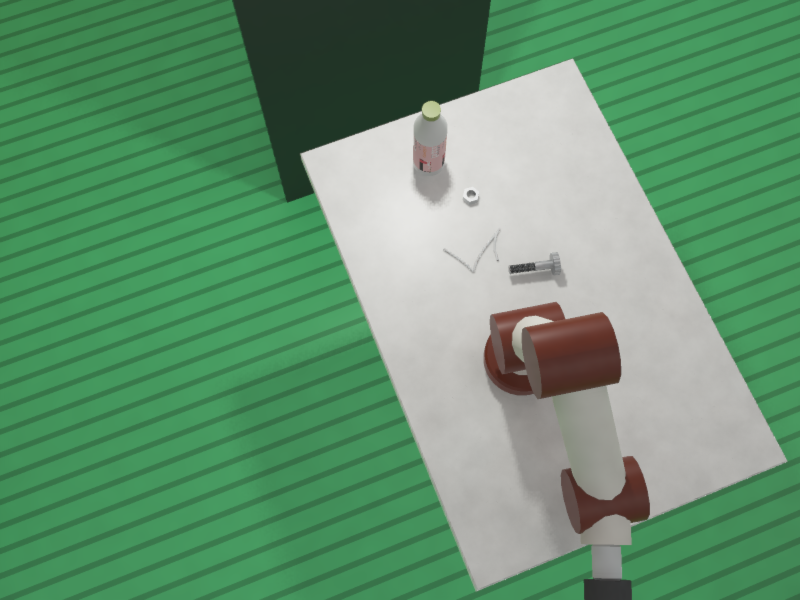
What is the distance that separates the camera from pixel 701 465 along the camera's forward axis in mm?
1511

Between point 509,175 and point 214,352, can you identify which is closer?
point 509,175

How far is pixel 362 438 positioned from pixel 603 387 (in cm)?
126.6

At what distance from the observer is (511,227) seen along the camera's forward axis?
1.651 metres

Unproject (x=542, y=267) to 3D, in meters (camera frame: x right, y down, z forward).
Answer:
(0.239, -0.054, 1.599)

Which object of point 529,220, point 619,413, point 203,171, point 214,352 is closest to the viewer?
point 619,413

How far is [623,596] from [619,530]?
89mm

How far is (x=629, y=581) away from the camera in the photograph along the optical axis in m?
1.336

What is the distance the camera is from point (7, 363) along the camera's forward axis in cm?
248.6

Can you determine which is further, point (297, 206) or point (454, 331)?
point (297, 206)

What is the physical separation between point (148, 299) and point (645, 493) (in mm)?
1598

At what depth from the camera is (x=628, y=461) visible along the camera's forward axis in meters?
1.369

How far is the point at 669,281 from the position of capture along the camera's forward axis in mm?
1616

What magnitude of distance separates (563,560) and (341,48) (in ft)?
4.300

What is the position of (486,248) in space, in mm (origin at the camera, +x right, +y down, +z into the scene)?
(148, -88, 1638)

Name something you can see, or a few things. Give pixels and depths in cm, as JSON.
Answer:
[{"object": "bottle", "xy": [429, 140], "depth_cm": 156.6}]

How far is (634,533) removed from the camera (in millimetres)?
2333

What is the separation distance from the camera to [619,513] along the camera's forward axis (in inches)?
52.83
